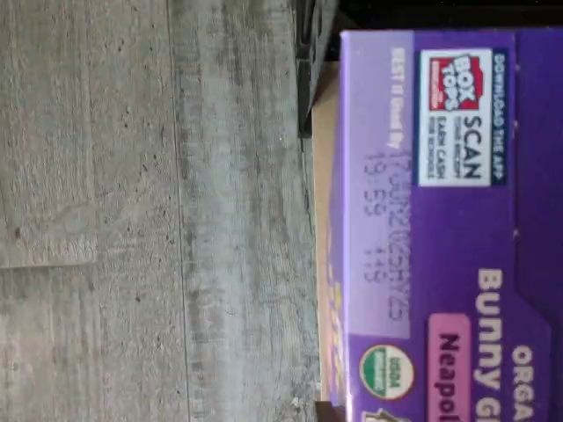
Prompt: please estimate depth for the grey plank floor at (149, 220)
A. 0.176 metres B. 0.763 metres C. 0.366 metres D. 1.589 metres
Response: C. 0.366 metres

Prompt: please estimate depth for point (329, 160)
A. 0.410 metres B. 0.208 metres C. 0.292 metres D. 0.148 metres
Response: C. 0.292 metres

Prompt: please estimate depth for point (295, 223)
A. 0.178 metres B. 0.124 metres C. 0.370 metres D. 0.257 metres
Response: C. 0.370 metres

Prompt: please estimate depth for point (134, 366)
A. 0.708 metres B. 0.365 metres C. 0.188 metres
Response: B. 0.365 metres

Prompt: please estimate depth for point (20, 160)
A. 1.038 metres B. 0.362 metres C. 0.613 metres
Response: B. 0.362 metres

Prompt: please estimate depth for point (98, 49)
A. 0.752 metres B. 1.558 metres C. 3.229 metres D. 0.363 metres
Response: D. 0.363 metres

